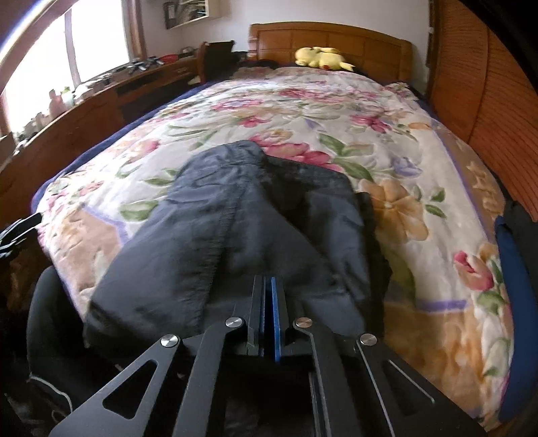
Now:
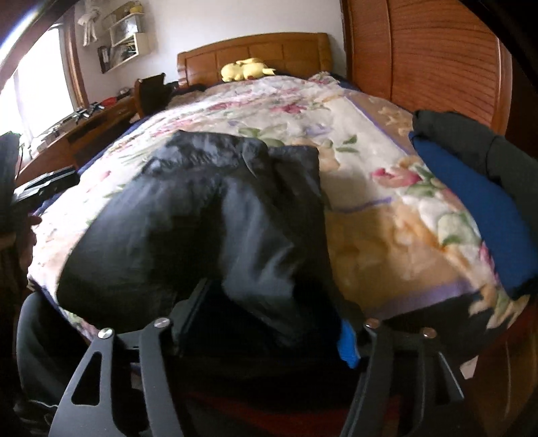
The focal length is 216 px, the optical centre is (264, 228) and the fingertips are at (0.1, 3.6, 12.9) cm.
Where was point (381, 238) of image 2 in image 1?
[445, 352]
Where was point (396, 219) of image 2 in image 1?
[463, 334]
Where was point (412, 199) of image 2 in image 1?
[481, 312]
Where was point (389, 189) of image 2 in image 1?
[466, 288]
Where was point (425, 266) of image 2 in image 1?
[463, 392]
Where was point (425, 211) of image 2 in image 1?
[486, 333]
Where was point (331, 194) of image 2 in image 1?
[417, 276]
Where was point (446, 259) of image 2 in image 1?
[479, 389]
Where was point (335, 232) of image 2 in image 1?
[410, 335]
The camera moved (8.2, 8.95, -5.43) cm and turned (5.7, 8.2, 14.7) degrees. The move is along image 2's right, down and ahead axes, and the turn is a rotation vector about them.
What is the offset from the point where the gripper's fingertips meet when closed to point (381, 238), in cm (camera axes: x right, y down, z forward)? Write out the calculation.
Same point in image 1: (445, 352)
Lens distortion: too large to triangulate
Depth ≈ 20.4 cm
Right of the camera ≈ 12.3 cm
Down from the camera ≈ 1.1 cm
From the fingertips = (right, down, depth) - fingertips = (12.3, 1.1, 20.4) - (0.1, 3.6, 12.9) = (12.2, -2.5, 7.5) cm
Between the fingers? no
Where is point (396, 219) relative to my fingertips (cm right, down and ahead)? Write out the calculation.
Same point in image 1: (463, 334)
Lens distortion: too large to triangulate
Depth ≈ 21.5 cm
Right of the camera ≈ 15.2 cm
Down from the camera ≈ -1.0 cm
From the fingertips = (right, down, depth) - fingertips = (15.2, -1.0, 21.5) - (0.1, 3.6, 12.9) = (15.1, -4.6, 8.6) cm
Between the fingers? no
